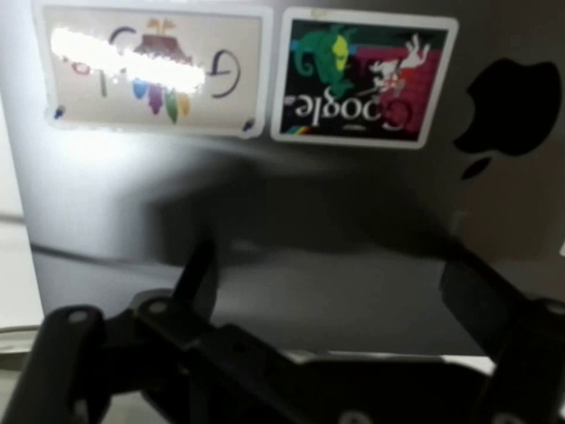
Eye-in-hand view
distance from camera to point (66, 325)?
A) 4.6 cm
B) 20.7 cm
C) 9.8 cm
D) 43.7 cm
C
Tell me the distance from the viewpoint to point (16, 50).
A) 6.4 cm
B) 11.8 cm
B
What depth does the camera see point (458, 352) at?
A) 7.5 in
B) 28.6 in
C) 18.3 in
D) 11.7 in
A
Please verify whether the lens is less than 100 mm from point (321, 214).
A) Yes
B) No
B
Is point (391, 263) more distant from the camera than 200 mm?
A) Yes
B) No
B
